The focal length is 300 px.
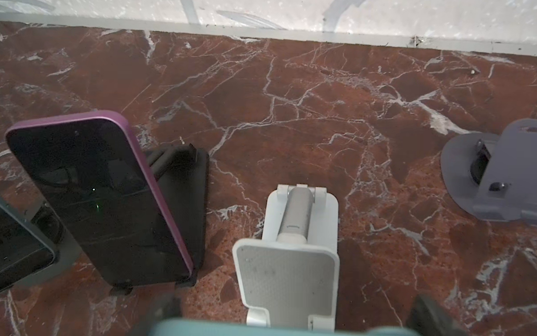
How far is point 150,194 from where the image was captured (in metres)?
0.205

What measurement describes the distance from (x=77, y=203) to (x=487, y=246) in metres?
0.316

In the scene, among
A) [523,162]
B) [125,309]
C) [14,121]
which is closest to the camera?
[523,162]

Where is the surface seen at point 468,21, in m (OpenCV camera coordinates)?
(0.249, -0.170, 0.340)

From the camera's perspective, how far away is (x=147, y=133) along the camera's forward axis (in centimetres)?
35.6

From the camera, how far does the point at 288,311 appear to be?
221mm

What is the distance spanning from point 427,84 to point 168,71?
0.317 metres

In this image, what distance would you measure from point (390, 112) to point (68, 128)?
282 millimetres

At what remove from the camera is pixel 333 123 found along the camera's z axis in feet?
1.054

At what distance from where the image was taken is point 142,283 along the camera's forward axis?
0.264 metres

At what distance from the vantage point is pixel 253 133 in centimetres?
33.2

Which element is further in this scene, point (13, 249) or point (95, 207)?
point (13, 249)

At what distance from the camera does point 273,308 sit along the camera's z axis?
22.1 cm

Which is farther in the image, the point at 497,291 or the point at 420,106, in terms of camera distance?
the point at 420,106

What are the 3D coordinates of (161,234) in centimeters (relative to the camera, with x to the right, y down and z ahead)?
(-7.5, 4.3, 22.8)

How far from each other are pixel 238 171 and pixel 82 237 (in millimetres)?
139

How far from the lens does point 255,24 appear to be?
42.3 centimetres
